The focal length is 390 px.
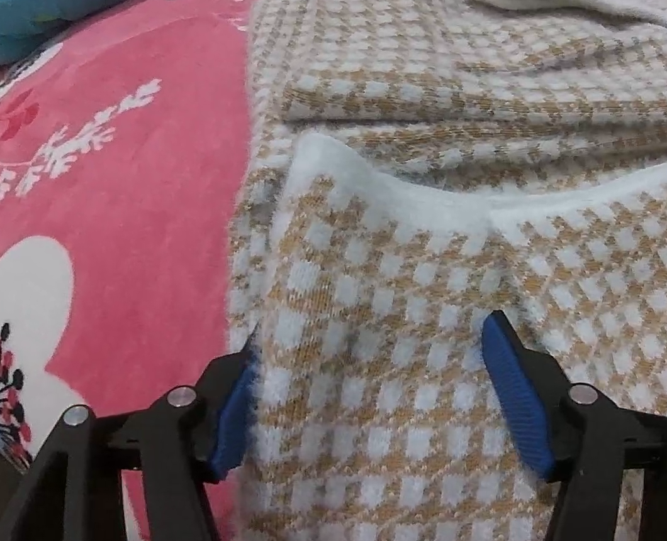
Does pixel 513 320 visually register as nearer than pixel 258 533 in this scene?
No

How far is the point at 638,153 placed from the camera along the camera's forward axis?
11.9 centimetres

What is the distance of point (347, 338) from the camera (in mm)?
106

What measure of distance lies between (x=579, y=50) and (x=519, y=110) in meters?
0.06

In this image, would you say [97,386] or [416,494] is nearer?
[416,494]

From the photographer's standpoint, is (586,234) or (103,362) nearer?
(586,234)

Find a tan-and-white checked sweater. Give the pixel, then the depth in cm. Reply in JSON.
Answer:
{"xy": [504, 128], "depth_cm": 13.0}

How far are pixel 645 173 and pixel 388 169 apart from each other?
10.3 centimetres

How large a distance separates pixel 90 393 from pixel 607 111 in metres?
0.24

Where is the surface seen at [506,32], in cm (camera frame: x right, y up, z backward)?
(8.4, 11.8, -15.2)

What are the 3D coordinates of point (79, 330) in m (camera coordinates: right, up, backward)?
(-0.116, -0.030, -0.147)

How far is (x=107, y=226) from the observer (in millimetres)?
173

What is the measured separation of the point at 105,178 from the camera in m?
0.19

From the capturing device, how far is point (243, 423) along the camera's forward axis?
9.1cm

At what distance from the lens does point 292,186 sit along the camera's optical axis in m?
0.12

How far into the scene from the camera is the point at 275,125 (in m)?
0.15

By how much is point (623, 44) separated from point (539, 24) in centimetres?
4.6

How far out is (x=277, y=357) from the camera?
99 millimetres
